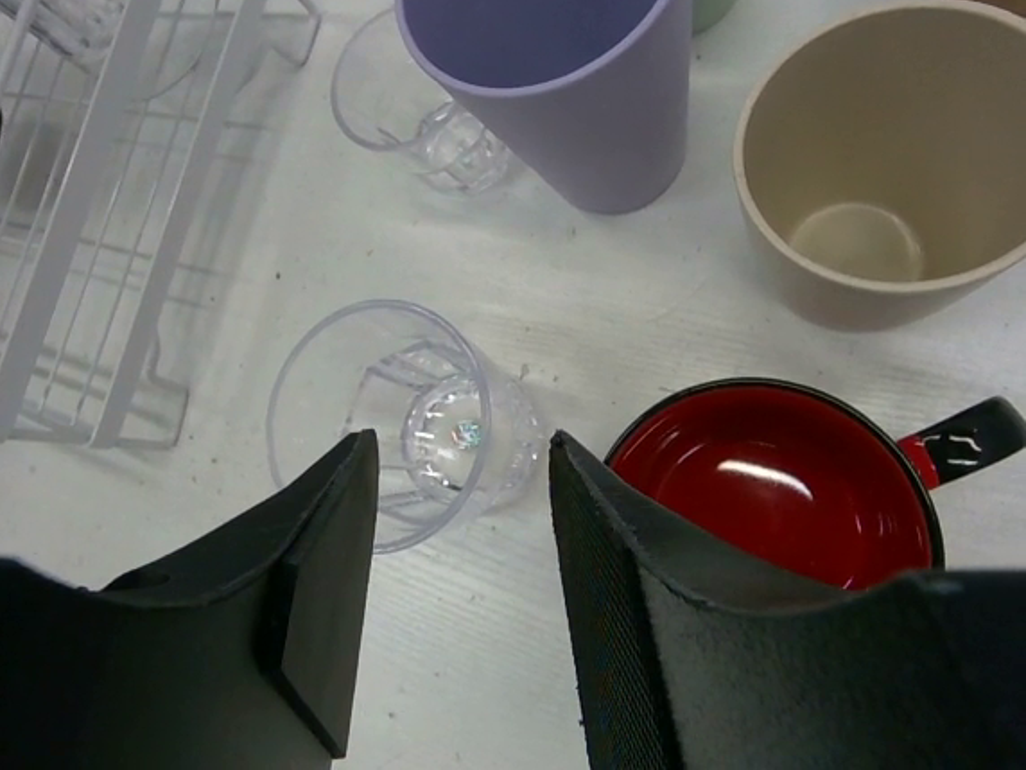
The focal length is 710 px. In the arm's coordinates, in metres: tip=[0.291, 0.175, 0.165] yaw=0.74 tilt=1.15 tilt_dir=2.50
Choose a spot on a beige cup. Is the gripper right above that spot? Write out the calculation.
Beige cup: at (879, 142)
Spot straight below the gripper: (609, 476)
Offset right in the image ≈ 0.104 m
Offset up in the image ≈ 0.102 m
Image right, in the arm's axes = (cos(yaw), sin(yaw)) = (cos(0.74), sin(0.74)) = (0.738, 0.674)
Image up, in the arm's axes = (-sin(yaw), cos(yaw)) = (-0.674, 0.738)
Move = offset right × image right + offset up × image up = 0.104 × (0.738, 0.674) + 0.102 × (-0.674, 0.738) = (0.008, 0.145) m
Target = tip + move = (0.291, 0.175) + (0.008, 0.145) = (0.299, 0.320) m
Length of the move = √(0.008² + 0.145²) = 0.145 m
Lined up (within 0.02 m)? 0.145 ≥ 0.02, so no
